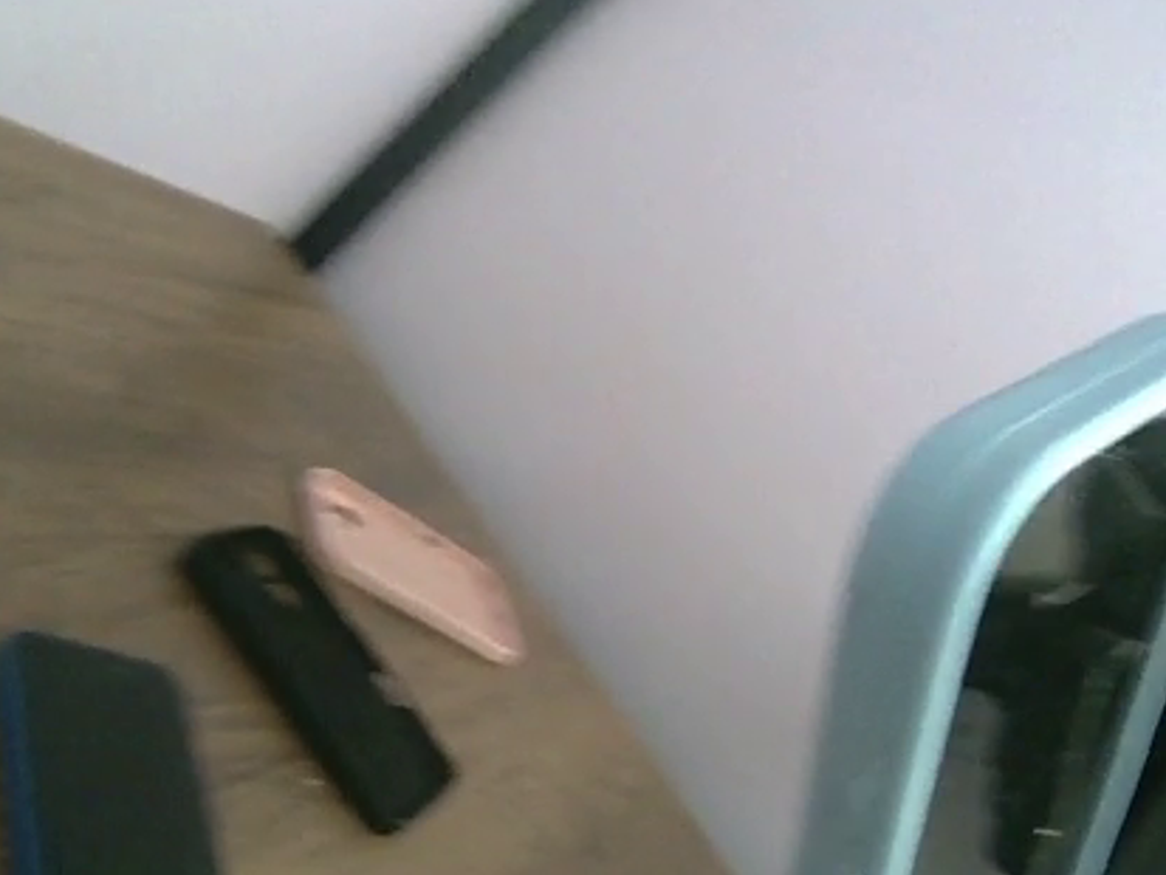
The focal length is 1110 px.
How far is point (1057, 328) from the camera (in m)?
0.707
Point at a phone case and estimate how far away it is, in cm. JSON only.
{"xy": [345, 704], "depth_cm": 49.2}
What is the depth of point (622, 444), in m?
0.814
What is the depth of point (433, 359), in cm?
86.8
